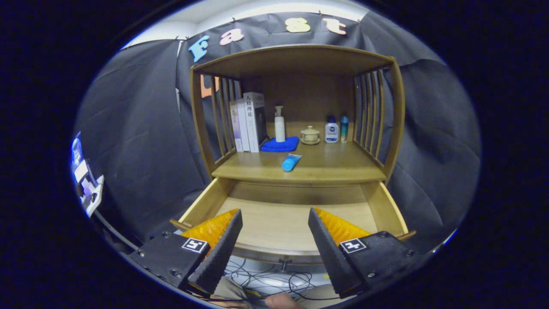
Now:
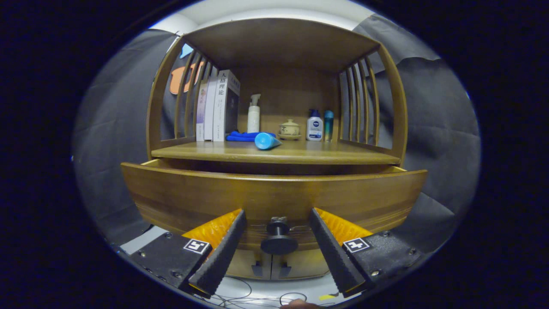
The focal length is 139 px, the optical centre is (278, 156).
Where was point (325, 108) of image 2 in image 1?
[341, 113]
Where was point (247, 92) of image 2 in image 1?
[271, 101]
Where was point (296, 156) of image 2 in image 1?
[308, 179]
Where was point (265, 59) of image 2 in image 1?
[281, 71]
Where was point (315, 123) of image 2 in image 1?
[332, 129]
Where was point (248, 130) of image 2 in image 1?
[276, 138]
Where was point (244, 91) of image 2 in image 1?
[268, 100]
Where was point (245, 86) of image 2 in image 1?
[269, 95]
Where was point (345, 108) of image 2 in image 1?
[359, 114]
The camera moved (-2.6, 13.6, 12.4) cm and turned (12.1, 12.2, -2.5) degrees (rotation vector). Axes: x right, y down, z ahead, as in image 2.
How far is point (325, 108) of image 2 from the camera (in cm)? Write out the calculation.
Match in image 1: (341, 113)
Lens distortion: too large to triangulate
Depth by eye: about 51.6 cm
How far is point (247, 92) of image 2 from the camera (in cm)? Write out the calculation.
Match in image 1: (271, 101)
Lens distortion: too large to triangulate
Depth by eye: about 49.2 cm
